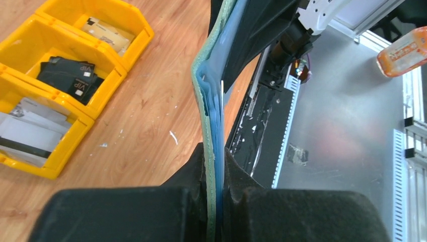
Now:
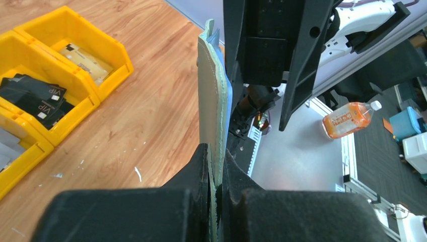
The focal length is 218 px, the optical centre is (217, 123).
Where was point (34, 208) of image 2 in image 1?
[90, 174]
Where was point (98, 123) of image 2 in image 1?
[129, 93]
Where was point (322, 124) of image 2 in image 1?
[376, 61]
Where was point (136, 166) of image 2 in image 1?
[171, 130]
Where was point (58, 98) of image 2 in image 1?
[89, 74]
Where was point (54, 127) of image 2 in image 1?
[90, 102]
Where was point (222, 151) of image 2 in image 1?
moved
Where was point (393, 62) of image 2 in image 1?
out of view
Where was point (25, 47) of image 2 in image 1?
[49, 28]
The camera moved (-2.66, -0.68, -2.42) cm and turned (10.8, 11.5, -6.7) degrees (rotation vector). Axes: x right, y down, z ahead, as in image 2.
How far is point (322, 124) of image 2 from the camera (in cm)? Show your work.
Same point in image 1: (376, 61)
Lens distortion: small
Without the rotation = (376, 61) rotated by (-10.8, -11.5, 6.7) degrees = (317, 122)
Parallax in x = 317 - 322 = -5 px, too small to triangulate
Depth by eye ≈ 88.9 cm
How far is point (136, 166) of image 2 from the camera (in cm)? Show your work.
Same point in image 1: (171, 130)
Lens distortion: small
Without the rotation = (171, 130) rotated by (-10.8, -11.5, 6.7) degrees = (118, 165)
Parallax in x = 118 - 136 = -18 px
Pixels from centre = 118 - 217 = -99 px
Depth = (focal length × move right - pixels from centre × move ahead) / parallax = (218 × (-2.66) - (-99) × (-2.42)) / (-18) = (-579.88 - 239.58) / (-18) = -819.46 / (-18) = 45.5 cm
